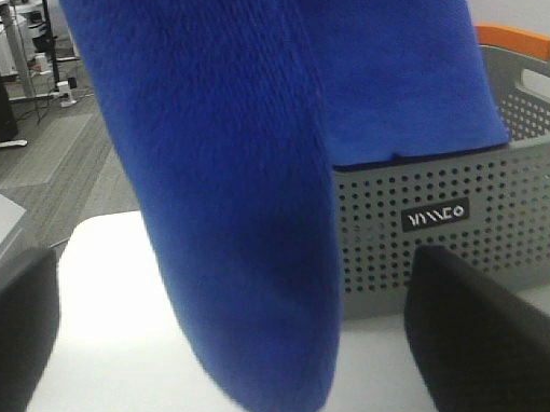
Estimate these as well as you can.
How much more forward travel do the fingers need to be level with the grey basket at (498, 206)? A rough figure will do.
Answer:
0.29 metres
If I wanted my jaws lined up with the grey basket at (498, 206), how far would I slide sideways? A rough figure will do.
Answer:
0.22 metres right
